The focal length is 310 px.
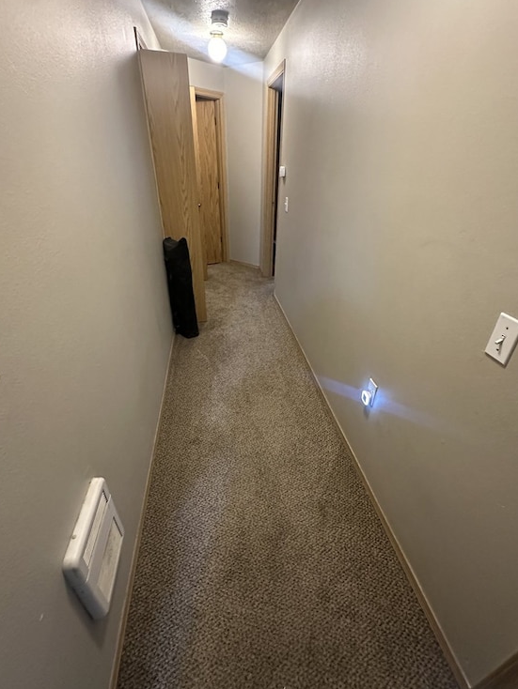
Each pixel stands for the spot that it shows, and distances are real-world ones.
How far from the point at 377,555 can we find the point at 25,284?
1518 millimetres

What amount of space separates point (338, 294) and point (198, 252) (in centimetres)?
150

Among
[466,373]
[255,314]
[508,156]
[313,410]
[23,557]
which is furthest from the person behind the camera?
[255,314]

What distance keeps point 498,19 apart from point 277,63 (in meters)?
2.83

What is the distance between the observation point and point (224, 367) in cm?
243

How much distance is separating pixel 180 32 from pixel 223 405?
332 cm

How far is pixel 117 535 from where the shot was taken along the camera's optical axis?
986 mm

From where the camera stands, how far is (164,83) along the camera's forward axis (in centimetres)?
223

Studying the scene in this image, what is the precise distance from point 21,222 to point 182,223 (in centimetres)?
208

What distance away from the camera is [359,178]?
58.1 inches

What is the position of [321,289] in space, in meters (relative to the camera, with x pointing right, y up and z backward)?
(0.41, 0.35, -2.07)

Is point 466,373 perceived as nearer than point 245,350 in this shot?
Yes

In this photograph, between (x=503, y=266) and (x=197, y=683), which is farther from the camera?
(x=197, y=683)

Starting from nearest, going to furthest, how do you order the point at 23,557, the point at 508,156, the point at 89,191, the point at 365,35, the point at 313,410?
the point at 23,557 < the point at 508,156 < the point at 89,191 < the point at 365,35 < the point at 313,410

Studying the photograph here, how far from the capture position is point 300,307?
2.61 metres

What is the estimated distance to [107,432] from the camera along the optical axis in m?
1.05

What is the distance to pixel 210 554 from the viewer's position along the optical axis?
4.10 ft

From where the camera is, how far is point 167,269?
2563 mm

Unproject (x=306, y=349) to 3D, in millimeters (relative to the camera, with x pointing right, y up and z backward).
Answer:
(379, -50, -2481)

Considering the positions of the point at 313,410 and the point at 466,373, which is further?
the point at 313,410

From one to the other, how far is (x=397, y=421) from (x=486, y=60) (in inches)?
44.0

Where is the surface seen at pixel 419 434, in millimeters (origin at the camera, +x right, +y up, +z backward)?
(584, -329, -1124)

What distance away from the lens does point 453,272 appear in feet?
3.08
